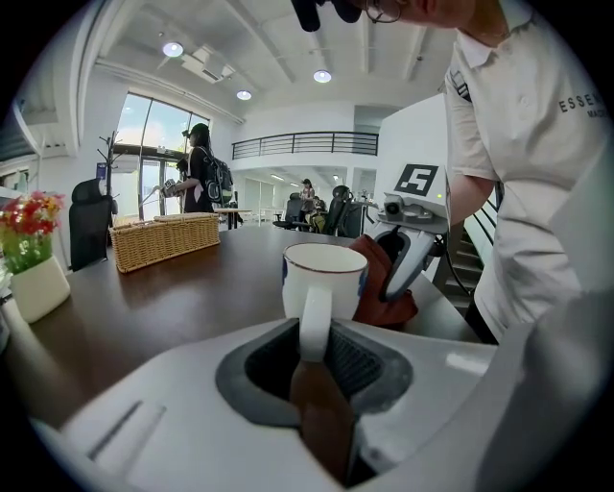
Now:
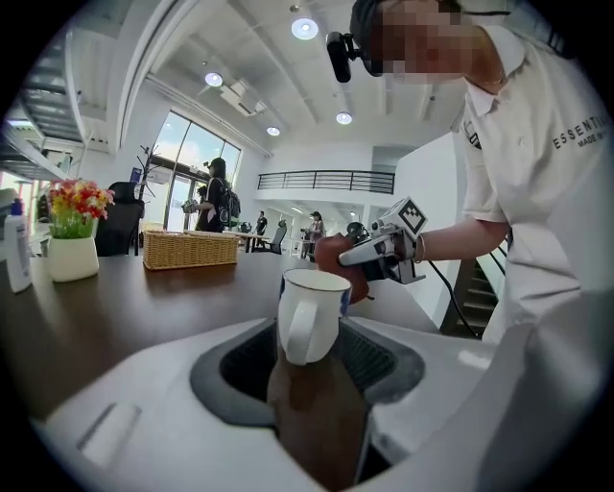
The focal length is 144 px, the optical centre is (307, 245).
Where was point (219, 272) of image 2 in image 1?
[201, 258]
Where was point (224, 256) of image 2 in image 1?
[203, 238]
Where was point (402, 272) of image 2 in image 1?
moved
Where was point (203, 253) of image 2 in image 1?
[180, 239]
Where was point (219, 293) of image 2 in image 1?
[205, 284]
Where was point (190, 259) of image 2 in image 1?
[166, 250]
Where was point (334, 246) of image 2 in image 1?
moved
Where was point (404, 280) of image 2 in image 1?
moved
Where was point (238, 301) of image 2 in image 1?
[229, 290]
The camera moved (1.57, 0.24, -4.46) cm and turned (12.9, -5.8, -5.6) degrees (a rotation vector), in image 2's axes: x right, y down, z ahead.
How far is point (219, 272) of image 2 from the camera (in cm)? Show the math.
In image 1: (201, 258)
Lens distortion: too large to triangulate
Estimated depth: about 38.4 cm
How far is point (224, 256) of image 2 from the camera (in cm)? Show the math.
In image 1: (203, 238)
Lens distortion: too large to triangulate
Estimated depth: about 46.8 cm
